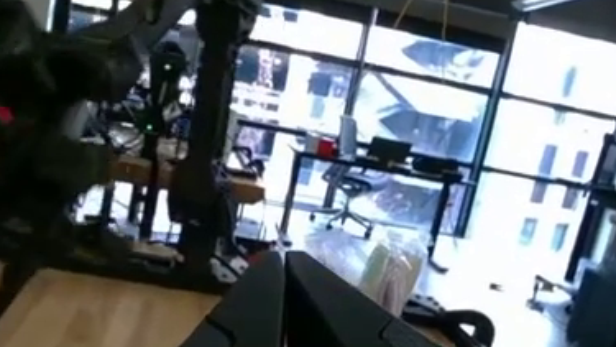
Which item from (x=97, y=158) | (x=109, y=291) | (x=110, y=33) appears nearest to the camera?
(x=97, y=158)

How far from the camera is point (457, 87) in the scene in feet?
15.267

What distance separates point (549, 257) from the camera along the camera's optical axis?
458.5 centimetres

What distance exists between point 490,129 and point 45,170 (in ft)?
15.290

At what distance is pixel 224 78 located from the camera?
66.4cm

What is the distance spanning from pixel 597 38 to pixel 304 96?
2.441 m

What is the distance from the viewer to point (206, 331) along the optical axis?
0.069 meters

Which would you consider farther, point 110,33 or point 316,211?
point 316,211

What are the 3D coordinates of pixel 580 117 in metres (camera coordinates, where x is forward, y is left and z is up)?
(4.751, -2.257, 0.463)

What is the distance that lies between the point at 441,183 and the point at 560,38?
154.9 centimetres

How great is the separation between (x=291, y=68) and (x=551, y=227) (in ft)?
8.519

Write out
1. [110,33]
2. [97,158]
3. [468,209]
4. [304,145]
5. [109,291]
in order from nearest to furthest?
1. [97,158]
2. [110,33]
3. [109,291]
4. [304,145]
5. [468,209]

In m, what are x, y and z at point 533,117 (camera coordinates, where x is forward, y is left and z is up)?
(4.727, -1.866, 0.465)

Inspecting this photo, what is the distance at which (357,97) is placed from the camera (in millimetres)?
4584

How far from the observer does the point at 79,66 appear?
0.428m

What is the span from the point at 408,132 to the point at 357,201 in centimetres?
74.4

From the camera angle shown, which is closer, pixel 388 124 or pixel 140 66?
pixel 140 66

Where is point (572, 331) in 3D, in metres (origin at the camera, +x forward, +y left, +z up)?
(3.353, -1.565, -0.944)

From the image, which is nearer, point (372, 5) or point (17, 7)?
point (17, 7)

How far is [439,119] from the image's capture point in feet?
15.358

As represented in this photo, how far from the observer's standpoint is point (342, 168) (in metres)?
4.425

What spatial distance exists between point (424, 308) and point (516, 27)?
431.9 centimetres

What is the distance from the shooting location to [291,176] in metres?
4.449
